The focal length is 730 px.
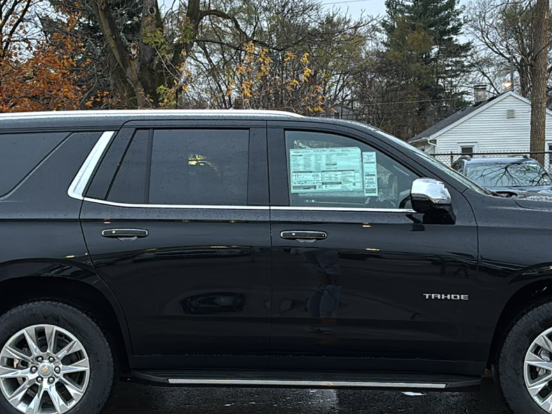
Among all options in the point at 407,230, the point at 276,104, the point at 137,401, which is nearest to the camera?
the point at 407,230

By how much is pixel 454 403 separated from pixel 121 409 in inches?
87.5

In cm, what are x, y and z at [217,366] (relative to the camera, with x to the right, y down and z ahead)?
(-34, 92, 431)

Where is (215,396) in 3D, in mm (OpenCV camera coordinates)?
(-421, 1324, 5214)

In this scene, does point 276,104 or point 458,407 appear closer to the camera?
point 458,407

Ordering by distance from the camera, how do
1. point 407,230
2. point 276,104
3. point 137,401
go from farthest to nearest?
point 276,104 → point 137,401 → point 407,230

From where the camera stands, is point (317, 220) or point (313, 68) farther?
point (313, 68)

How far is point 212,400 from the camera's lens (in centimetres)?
510

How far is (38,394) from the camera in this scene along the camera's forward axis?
14.1 feet

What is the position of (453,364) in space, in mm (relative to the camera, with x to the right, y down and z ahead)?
(1012, 891, 4207)

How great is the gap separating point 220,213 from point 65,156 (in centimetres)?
103

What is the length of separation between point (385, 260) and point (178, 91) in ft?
43.0

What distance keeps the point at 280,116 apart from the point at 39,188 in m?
1.50

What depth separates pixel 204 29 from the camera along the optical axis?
2131 centimetres

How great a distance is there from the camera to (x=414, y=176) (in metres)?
4.27

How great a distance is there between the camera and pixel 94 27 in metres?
29.8

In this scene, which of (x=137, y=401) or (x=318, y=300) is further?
(x=137, y=401)

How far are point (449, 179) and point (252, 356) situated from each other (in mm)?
1534

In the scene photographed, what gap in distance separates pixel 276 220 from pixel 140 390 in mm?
1975

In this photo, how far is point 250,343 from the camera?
13.9ft

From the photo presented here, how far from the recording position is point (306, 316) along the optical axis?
4180mm

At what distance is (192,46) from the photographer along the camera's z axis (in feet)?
56.5

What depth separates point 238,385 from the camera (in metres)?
4.21
